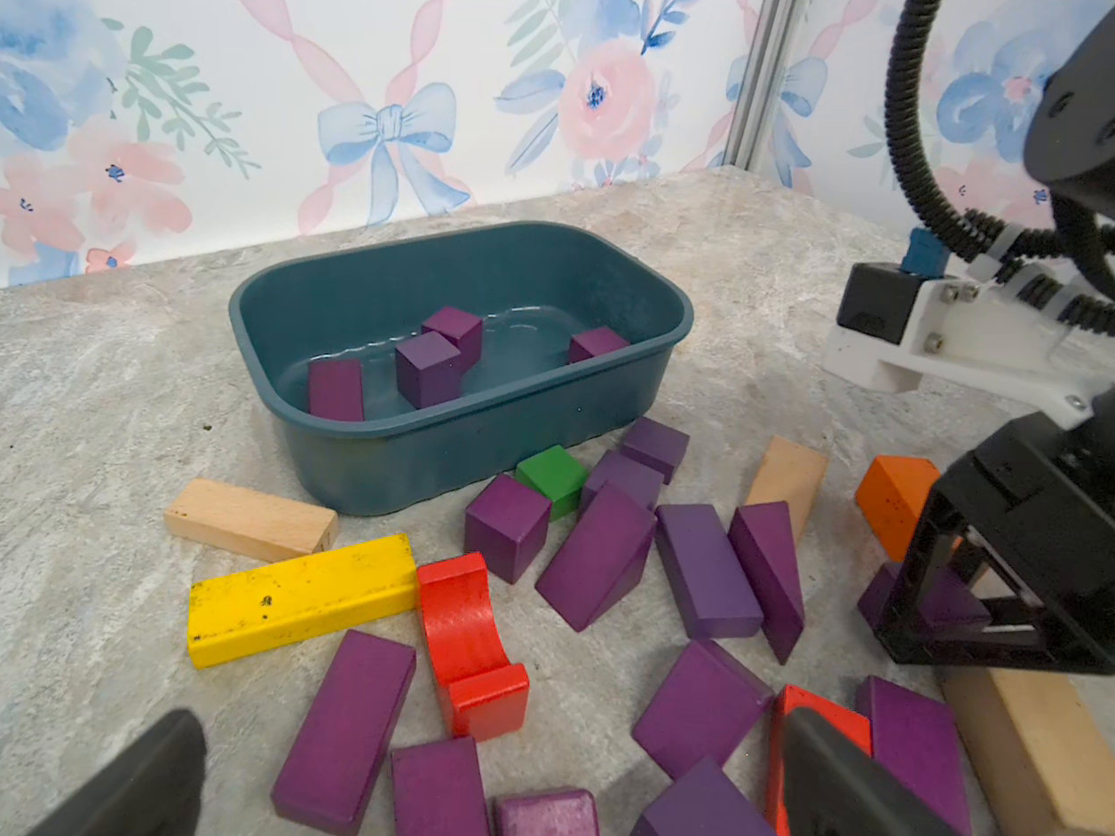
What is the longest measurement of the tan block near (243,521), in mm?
78mm
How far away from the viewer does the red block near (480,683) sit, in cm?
21cm
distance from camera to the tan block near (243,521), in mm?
270mm
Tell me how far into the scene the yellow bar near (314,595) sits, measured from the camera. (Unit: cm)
24cm
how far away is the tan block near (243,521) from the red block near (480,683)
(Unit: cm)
13cm
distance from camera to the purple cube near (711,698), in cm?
21cm
